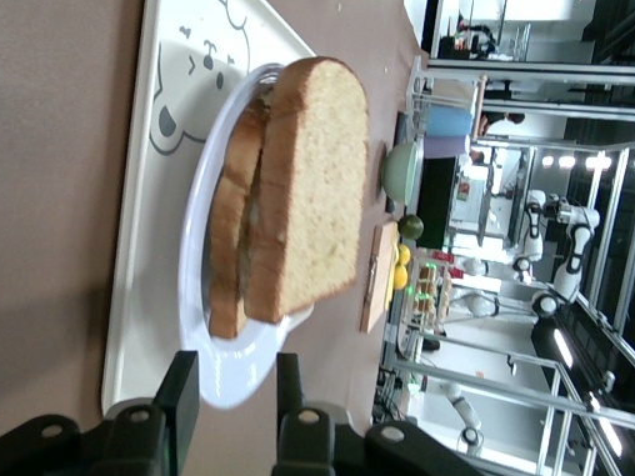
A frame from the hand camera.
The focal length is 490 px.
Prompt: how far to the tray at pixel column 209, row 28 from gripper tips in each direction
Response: Left: 2.4 centimeters / up: 16.0 centimeters / forward: 13.3 centimeters

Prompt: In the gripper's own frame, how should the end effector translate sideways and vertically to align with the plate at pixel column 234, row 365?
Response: Left: 1.2 centimeters / down: 4.9 centimeters

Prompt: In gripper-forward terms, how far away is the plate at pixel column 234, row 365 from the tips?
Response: Approx. 14.6 centimeters

